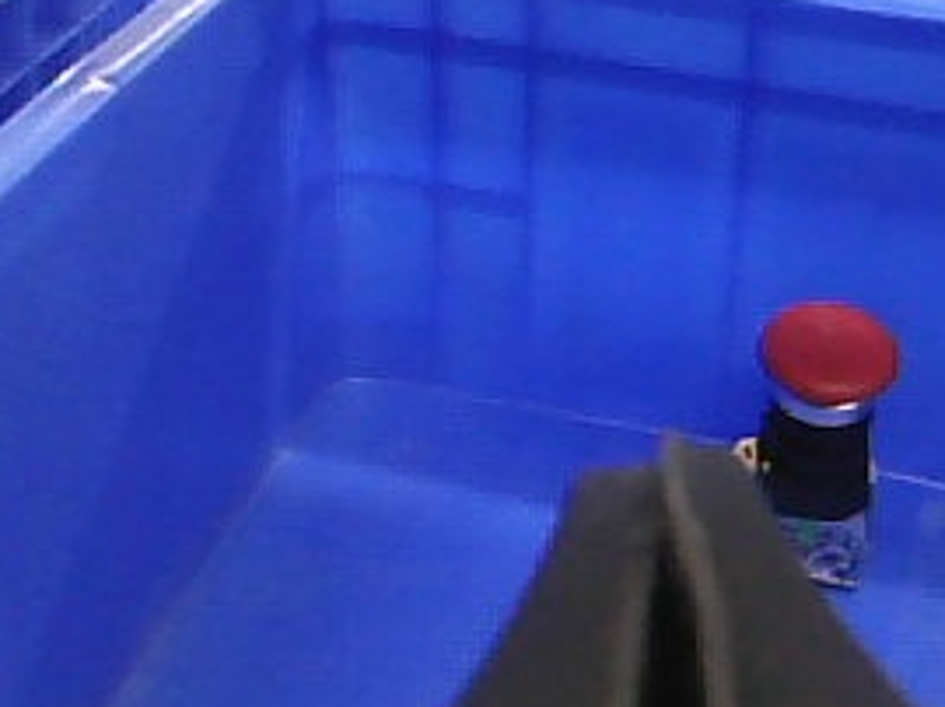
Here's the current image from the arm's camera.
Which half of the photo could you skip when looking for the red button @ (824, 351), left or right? left
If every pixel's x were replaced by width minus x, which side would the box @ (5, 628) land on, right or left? right
